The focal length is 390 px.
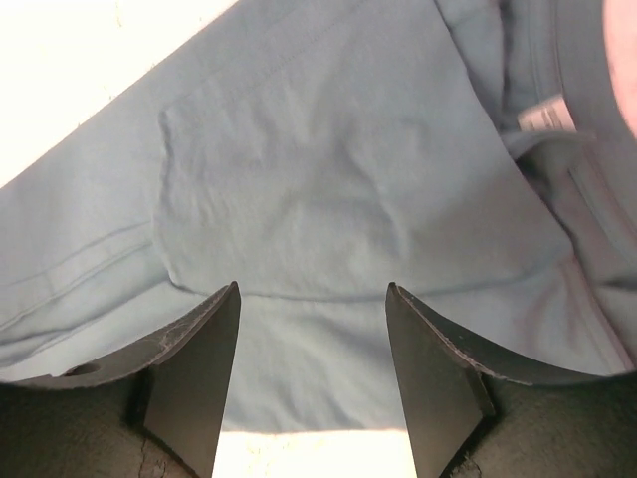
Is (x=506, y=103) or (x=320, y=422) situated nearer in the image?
(x=506, y=103)

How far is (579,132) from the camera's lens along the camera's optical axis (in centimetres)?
17.6

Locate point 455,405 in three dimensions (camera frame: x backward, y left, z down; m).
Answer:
(-0.078, -0.028, 0.033)

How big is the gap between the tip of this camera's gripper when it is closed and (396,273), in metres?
0.09

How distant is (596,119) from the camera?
0.17 meters

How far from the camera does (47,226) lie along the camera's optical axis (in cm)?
34.7

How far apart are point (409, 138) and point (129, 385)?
18.4 cm

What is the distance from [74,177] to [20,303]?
152 millimetres

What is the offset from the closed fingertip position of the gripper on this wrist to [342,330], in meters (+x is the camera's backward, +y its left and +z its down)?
(-0.088, -0.018, 0.034)

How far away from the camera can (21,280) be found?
1.222 feet

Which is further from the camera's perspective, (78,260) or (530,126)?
(78,260)

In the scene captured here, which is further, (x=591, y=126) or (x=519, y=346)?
(x=519, y=346)

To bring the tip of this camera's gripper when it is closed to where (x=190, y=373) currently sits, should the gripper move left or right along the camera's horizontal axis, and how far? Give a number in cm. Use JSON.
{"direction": "left", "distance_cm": 2.8}

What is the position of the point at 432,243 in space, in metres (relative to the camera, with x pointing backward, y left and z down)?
(-0.209, -0.062, 0.002)

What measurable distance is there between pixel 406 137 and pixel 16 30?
358 millimetres

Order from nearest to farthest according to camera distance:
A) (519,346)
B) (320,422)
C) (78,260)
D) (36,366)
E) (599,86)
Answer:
(599,86), (519,346), (320,422), (78,260), (36,366)

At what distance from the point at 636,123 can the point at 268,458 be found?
28.7 centimetres

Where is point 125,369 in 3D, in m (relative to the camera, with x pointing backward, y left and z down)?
(-0.072, 0.035, 0.024)

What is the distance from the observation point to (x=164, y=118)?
277 mm

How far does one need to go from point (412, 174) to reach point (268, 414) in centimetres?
18.5

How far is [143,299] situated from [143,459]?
0.846 ft

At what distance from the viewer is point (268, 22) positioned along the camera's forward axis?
0.24 metres

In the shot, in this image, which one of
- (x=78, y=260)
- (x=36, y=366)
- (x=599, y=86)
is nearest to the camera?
(x=599, y=86)

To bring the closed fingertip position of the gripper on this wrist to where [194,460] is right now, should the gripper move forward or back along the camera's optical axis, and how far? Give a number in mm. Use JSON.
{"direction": "back", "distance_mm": 54}

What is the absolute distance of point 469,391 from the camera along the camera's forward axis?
7.0 centimetres

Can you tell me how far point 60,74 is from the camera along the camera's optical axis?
319 mm

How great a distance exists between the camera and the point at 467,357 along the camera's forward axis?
0.08m
